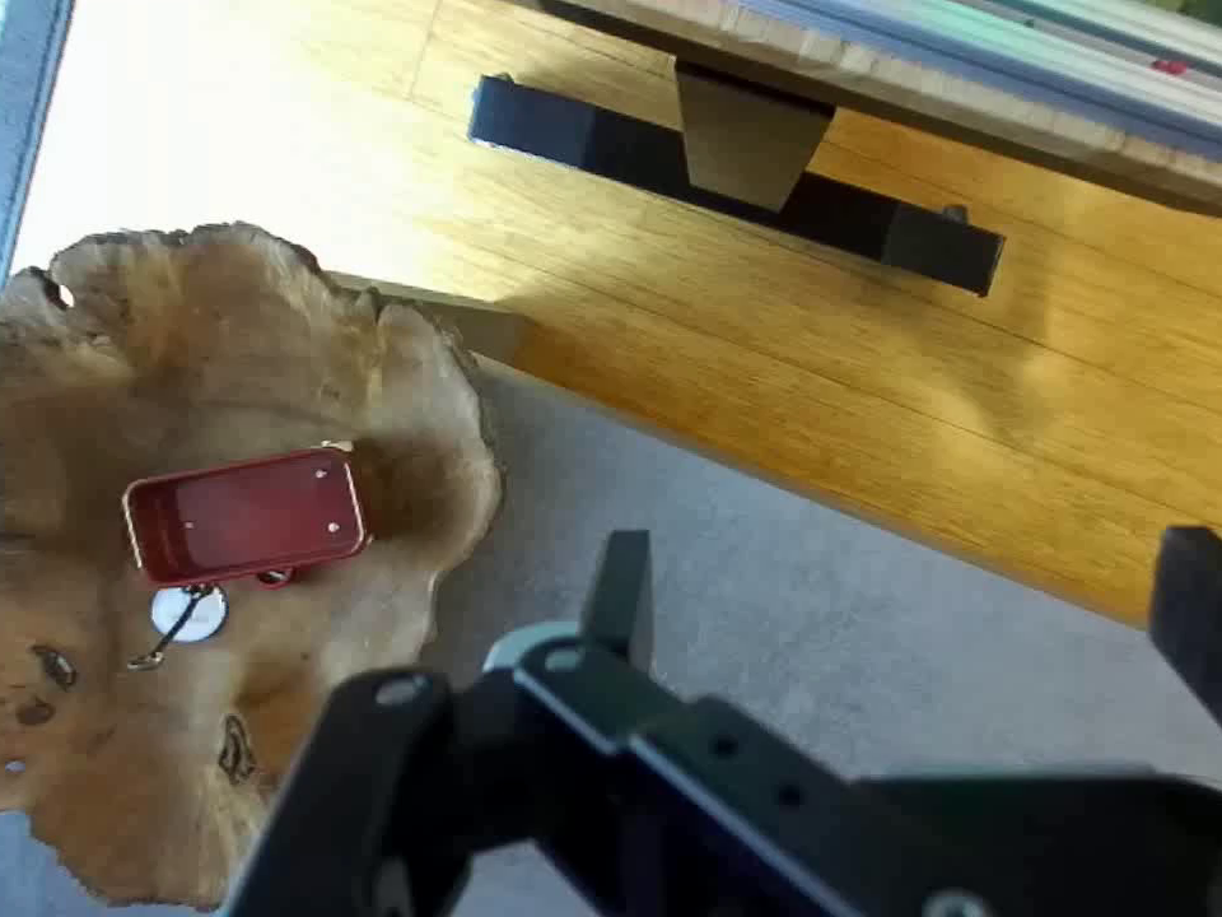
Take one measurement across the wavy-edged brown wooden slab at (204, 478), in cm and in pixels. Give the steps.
Real size ≈ 25.6 cm
Endpoints: (18, 813), (321, 268)
Apparent size = √((321 - 18)² + (813 - 268)²) = 624 px
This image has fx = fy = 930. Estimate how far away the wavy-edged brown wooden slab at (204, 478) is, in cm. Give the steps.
Depth = focal length × real size / apparent size = 930 × 25.6 / 624 = 38.2 cm
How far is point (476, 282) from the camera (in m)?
1.17
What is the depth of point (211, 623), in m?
0.41
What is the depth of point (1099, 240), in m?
1.18
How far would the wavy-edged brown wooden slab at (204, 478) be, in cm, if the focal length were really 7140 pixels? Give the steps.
Depth = focal length × real size / apparent size = 7140 × 25.6 / 624 = 292.9 cm
